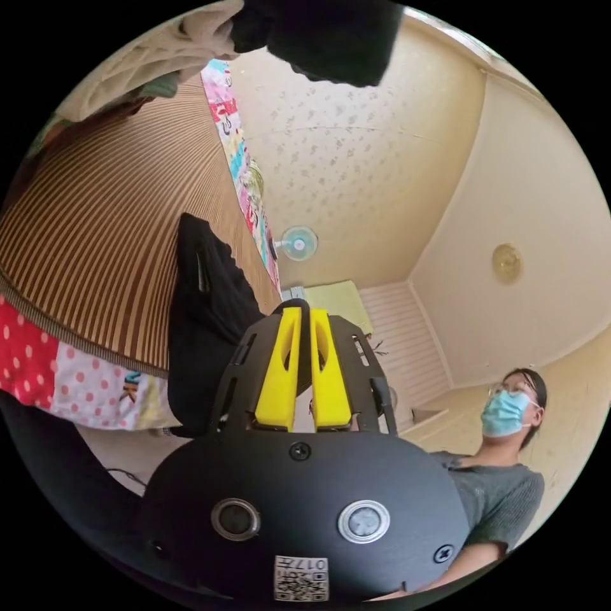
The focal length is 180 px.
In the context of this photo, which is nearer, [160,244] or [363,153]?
[160,244]

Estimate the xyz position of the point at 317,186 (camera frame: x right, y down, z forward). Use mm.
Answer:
(92, -1263, 1569)

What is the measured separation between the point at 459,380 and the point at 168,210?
13.678 feet

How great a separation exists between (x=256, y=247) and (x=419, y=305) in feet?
11.798

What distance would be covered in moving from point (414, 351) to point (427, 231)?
7.232 ft

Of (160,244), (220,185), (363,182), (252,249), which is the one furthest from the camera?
(363,182)

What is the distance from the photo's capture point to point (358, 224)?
2123mm

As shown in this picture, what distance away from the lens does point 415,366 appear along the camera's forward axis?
118.97 inches

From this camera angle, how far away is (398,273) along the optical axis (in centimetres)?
335.1

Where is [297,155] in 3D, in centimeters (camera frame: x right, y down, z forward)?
(-10.0, -138.2, 123.9)

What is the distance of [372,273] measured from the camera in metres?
3.187

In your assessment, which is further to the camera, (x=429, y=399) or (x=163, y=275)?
(x=429, y=399)

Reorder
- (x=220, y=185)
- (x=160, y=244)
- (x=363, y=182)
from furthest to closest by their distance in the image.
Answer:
(x=363, y=182), (x=220, y=185), (x=160, y=244)

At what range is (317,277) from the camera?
304.0 cm

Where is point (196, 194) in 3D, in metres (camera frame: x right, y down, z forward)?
(-0.302, -0.314, 0.365)

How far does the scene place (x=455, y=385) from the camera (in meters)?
2.656

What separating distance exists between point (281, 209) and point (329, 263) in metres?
1.242

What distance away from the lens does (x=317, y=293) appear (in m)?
3.155

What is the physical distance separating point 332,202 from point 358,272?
1.560 metres

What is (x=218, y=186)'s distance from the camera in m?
0.541

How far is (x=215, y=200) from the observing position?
0.510 m

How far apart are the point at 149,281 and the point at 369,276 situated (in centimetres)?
343.3

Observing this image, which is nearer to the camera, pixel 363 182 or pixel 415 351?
pixel 363 182
